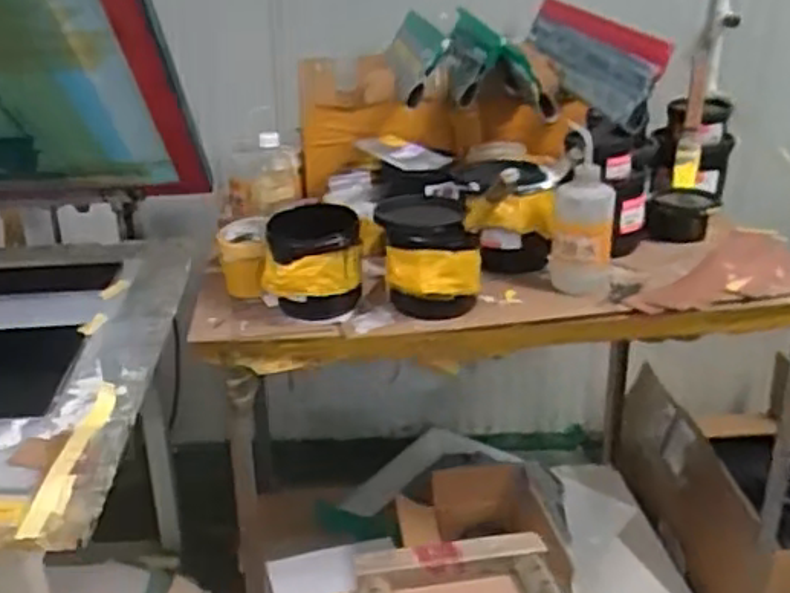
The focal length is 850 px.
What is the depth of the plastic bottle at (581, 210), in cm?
114.4
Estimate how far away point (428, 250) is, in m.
1.059
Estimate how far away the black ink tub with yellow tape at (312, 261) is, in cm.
114.0
